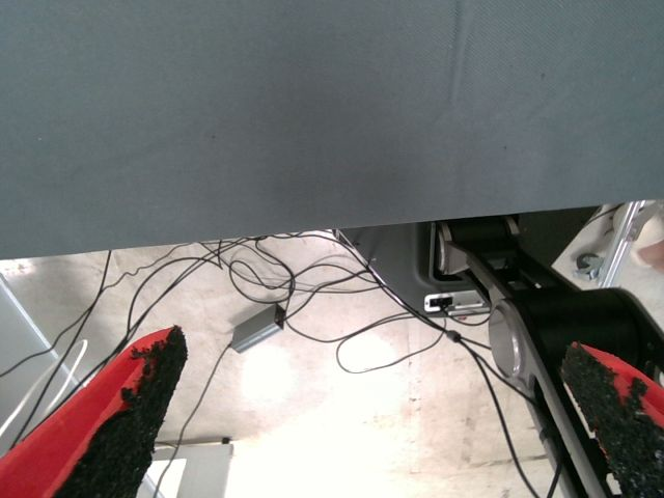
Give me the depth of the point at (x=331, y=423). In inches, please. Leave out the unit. 74.5
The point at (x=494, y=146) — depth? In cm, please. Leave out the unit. 22.3
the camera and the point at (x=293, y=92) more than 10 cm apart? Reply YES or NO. YES
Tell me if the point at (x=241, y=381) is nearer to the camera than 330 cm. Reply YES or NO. YES
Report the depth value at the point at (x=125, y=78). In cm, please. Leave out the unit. 19.4
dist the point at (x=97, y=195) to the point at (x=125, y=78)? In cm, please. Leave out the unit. 7.1
